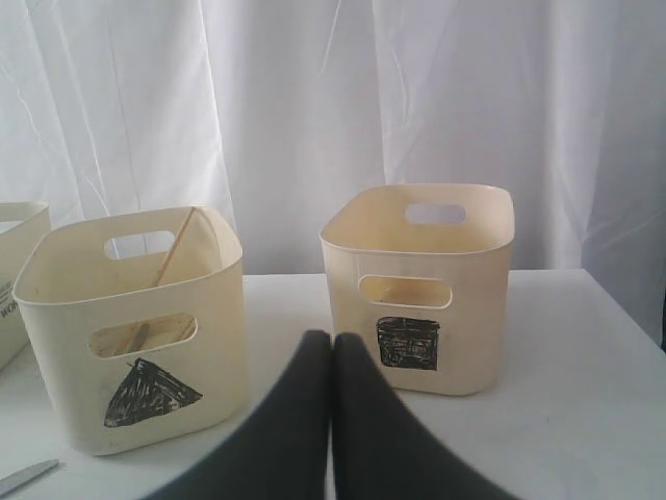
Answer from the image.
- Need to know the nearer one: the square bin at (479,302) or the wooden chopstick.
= square bin
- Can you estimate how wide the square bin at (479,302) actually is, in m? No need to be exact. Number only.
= 0.16
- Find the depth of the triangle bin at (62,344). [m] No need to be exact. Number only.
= 0.39
